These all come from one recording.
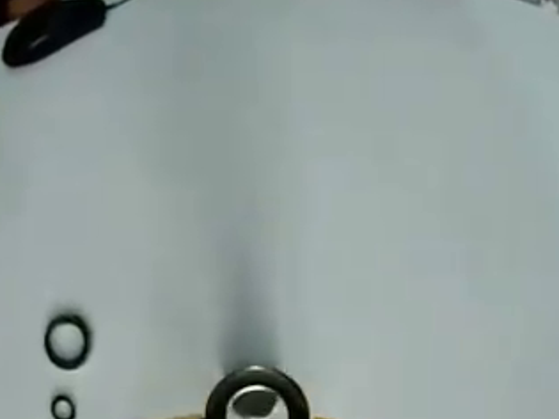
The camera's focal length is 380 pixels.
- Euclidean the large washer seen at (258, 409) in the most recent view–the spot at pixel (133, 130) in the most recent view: 0.205 m
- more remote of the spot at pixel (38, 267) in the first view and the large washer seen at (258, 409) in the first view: the spot at pixel (38, 267) in the first view
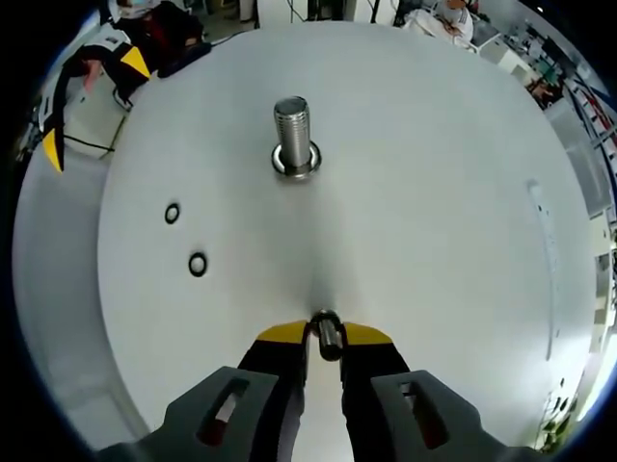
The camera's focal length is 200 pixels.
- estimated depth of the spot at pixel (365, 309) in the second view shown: 0.134 m
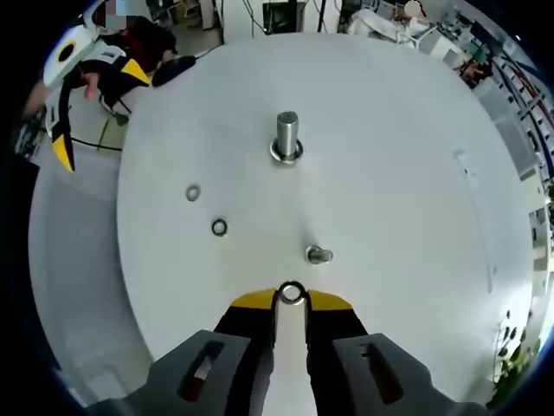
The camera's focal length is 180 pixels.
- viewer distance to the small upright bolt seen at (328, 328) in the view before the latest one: 0.108 m
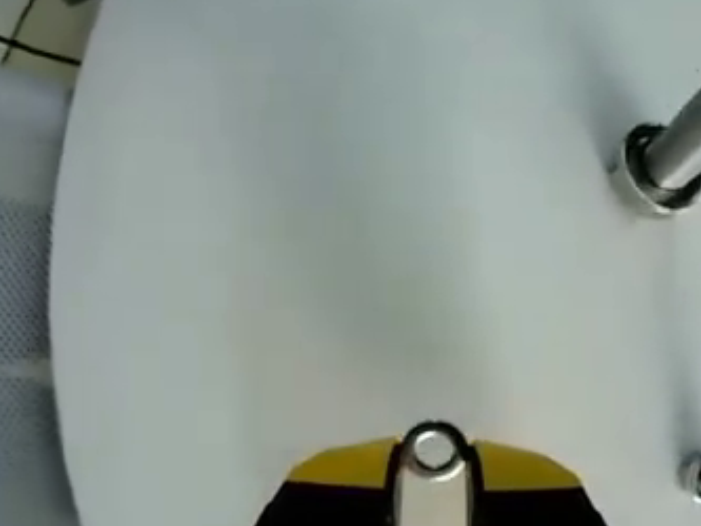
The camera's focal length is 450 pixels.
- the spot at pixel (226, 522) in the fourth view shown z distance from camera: 0.138 m
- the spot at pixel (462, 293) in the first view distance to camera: 0.215 m
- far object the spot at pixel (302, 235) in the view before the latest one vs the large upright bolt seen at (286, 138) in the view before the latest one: the spot at pixel (302, 235) in the view before the latest one
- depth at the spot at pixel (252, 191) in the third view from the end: 0.153 m
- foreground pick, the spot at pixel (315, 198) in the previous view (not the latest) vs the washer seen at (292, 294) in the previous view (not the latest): the washer seen at (292, 294) in the previous view (not the latest)
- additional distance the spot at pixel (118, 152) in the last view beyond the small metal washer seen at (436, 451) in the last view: 0.060 m
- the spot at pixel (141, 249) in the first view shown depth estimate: 0.215 m
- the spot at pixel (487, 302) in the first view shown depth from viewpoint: 0.213 m
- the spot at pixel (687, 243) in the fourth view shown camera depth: 0.133 m
